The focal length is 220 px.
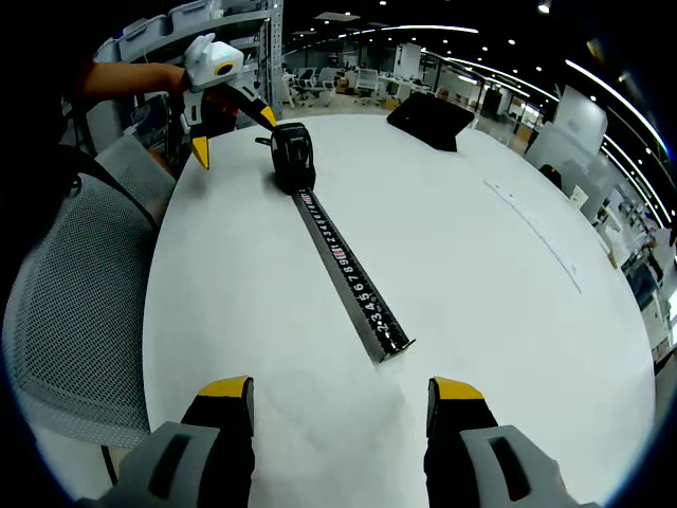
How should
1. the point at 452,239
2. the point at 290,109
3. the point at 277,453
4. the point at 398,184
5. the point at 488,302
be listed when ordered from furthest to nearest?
the point at 290,109
the point at 398,184
the point at 452,239
the point at 488,302
the point at 277,453

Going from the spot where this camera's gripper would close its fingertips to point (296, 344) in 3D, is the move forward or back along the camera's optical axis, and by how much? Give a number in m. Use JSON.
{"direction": "forward", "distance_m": 0.040}

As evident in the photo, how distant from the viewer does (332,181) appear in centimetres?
30.6

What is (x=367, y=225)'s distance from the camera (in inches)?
9.89

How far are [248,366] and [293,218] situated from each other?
169 millimetres

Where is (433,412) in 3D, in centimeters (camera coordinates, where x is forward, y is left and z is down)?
(7.5, -3.9, 6.0)

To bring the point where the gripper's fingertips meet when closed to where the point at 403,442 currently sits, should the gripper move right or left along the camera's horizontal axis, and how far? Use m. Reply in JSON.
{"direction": "right", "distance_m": 0.042}

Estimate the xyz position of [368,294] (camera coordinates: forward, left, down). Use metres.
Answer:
(0.184, -0.023, 0.021)

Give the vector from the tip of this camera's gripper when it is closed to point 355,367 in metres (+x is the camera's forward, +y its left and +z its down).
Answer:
(0.032, -0.007, 0.013)

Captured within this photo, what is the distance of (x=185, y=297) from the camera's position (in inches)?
7.06

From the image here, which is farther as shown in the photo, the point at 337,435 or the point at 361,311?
the point at 361,311

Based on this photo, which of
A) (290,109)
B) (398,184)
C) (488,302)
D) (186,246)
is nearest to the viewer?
(488,302)

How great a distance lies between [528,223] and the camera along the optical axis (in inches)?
12.02

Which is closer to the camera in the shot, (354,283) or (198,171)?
(354,283)

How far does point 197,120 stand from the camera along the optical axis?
8.29 inches

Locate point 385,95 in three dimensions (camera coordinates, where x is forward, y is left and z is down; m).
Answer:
(3.343, -0.870, -3.368)

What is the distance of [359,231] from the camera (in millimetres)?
245

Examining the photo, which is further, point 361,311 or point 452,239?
point 452,239

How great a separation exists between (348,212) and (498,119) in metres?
5.54

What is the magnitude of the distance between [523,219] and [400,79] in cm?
451.6

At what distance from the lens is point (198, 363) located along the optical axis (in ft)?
0.47

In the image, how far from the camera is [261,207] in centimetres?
26.3

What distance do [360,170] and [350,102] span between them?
428.4 cm

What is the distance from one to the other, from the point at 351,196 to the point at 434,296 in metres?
0.17

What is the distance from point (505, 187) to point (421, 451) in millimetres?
510

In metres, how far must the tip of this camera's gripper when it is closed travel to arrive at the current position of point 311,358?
0.04

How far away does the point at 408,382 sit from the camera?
0.497 ft
